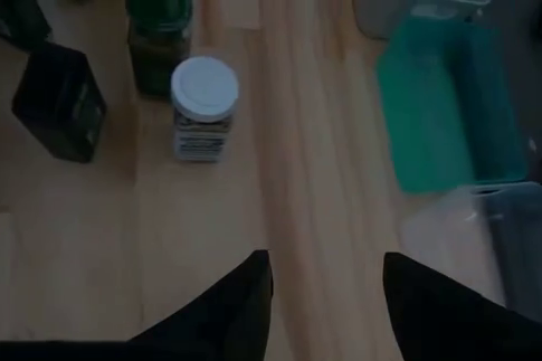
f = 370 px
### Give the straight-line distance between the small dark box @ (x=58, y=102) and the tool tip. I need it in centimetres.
22.7 centimetres

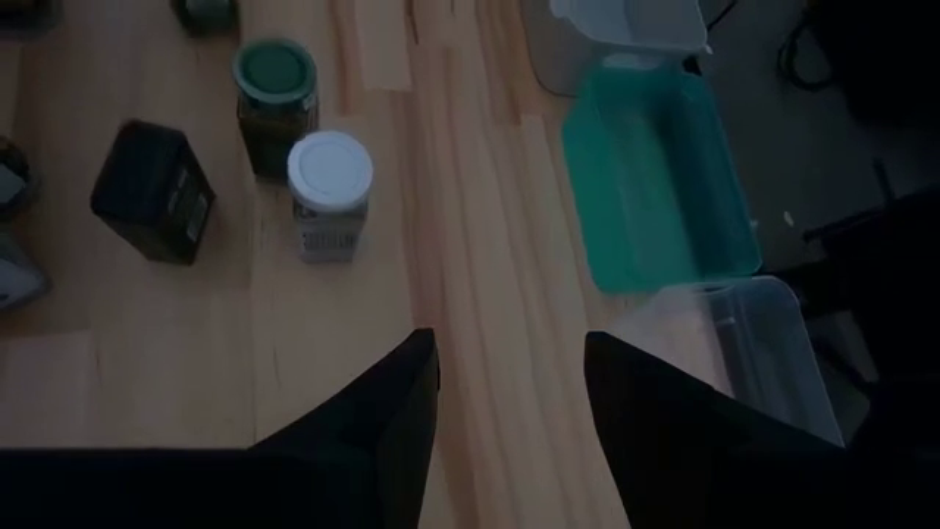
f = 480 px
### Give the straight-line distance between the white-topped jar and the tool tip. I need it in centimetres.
19.0 centimetres

